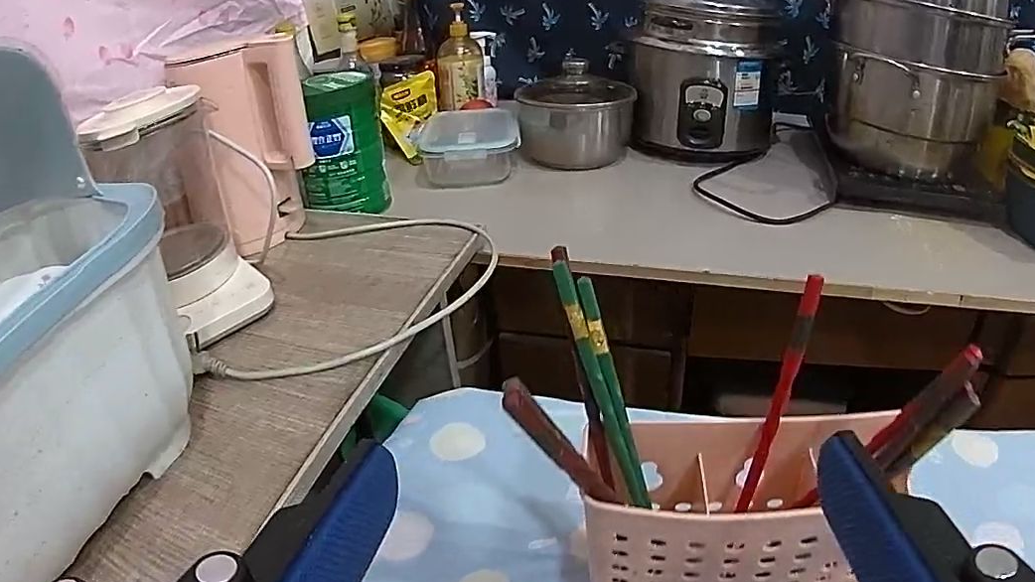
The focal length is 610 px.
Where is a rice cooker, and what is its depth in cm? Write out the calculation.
Location: (704, 72)
Edges: (630, 68), (772, 81)
Size in the image = √((772 − 630)² + (81 − 68)²) = 143 px
Real size ≈ 22.0 cm
Depth = focal length × real size / size in the image = 610 × 22.0 / 143 = 93.8 cm
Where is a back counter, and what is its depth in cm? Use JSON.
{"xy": [802, 240], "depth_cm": 73.0}
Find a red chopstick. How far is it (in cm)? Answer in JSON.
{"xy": [784, 391], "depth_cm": 30.4}
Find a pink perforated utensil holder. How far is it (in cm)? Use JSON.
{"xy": [726, 560], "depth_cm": 28.3}
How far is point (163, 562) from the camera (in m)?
0.29
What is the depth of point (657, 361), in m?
0.88
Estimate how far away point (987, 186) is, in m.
0.81
